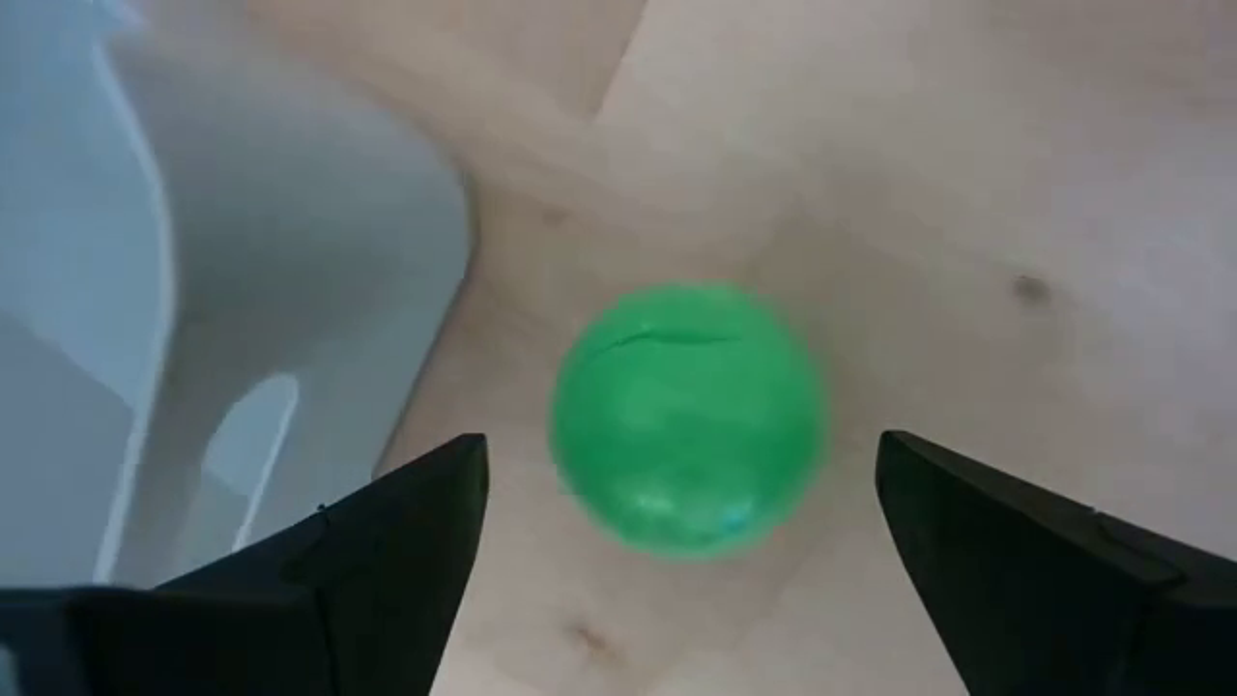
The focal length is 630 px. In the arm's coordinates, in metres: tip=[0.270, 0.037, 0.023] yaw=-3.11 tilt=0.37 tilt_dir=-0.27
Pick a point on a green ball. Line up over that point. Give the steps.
Green ball: at (689, 395)
Going straight down, the gripper lands at: (682, 458)
Error right in the picture: about 0.001 m
Error up in the picture: about 0.014 m
Picture right, in the arm's axes = (cos(yaw), sin(yaw)) = (cos(-3.11), sin(-3.11)) = (-1.000, -0.032)
Picture up, in the arm's axes = (-sin(yaw), cos(yaw)) = (0.032, -1.000)
Move = error right * picture right + error up * picture up = 0.001 * (-1.000, -0.032) + 0.014 * (0.032, -1.000) = (-0.001, -0.014) m
Target = tip + move = (0.270, 0.037) + (-0.001, -0.014) = (0.269, 0.023) m
Distance to move = sqrt((-0.001)^2 + (-0.014)^2) = 0.014 m
Lined up before the move (within 0.02 m)? 0.014 < 0.02, so yes
